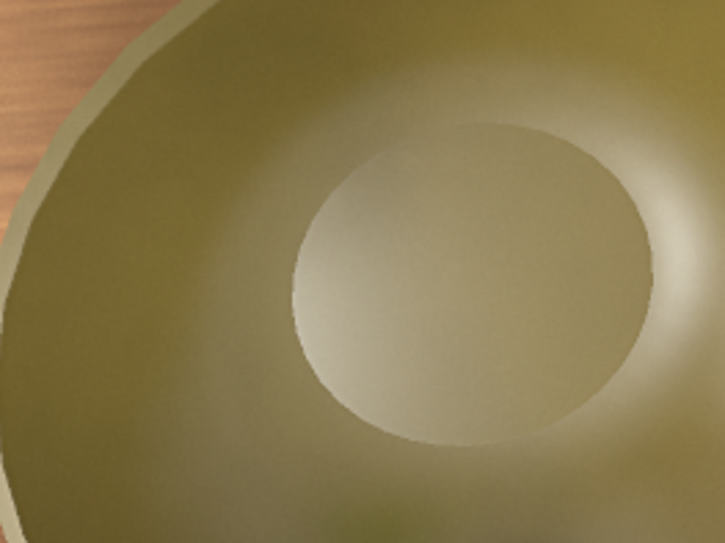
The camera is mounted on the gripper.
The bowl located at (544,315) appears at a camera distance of 0.229 m.
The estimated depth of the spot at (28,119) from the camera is 0.208 m.
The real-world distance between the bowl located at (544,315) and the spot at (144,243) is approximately 0.083 m.
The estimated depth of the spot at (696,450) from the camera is 0.234 m.
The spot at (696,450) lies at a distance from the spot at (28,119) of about 0.148 m.
